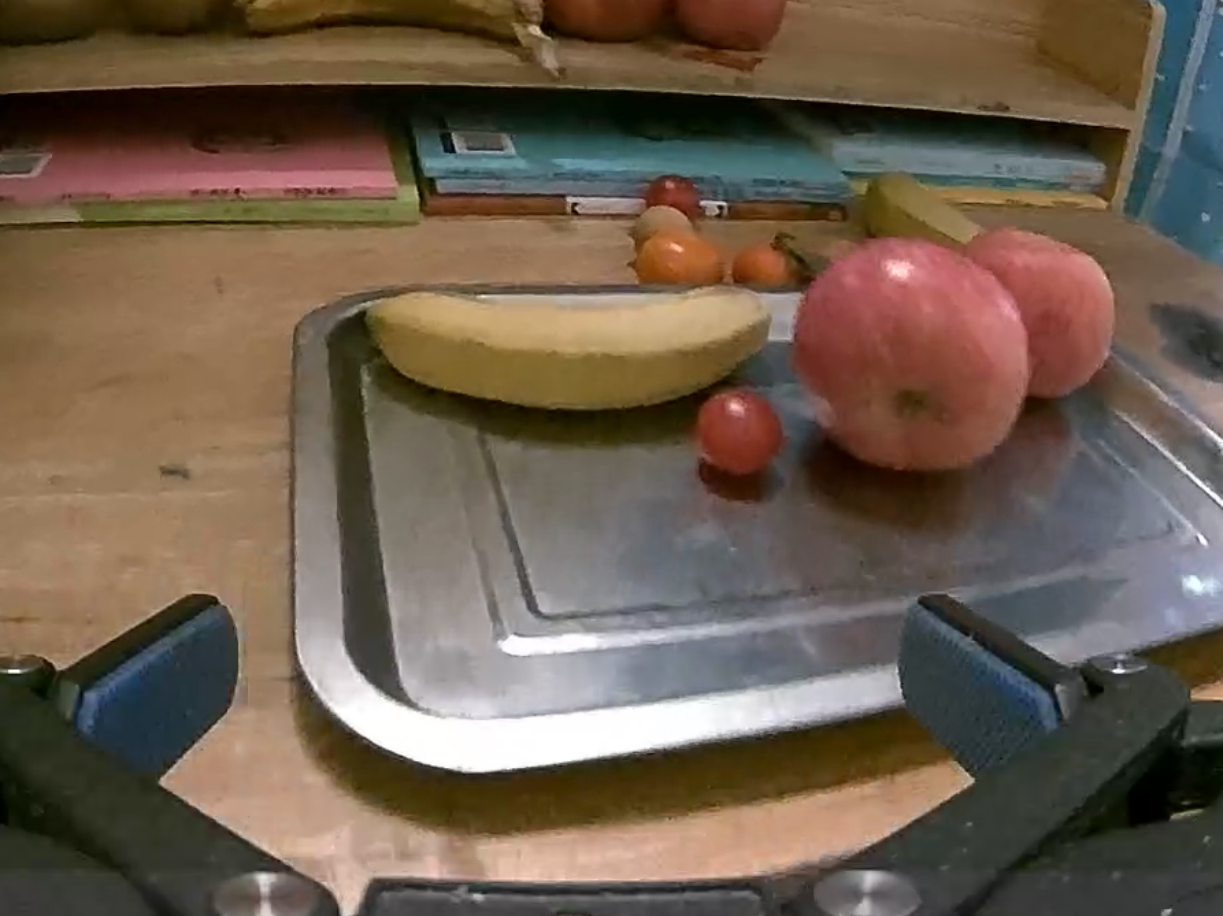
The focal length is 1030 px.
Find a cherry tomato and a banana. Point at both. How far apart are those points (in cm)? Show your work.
Cherry tomato: at (734, 430), depth ≈ 27.9 cm
Banana: at (506, 349), depth ≈ 29.3 cm
Gap across the image ≈ 6.7 cm
Depth gap = 29.3 - 27.9 = 1.4 cm
Distance = √(gap across the image² + depth gap²) = √(6.7² + 1.4²) = 6.8 cm
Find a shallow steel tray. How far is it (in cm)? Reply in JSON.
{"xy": [514, 585], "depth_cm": 23.7}
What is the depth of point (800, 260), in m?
0.38
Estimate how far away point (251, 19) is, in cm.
44.1
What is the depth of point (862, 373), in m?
0.28
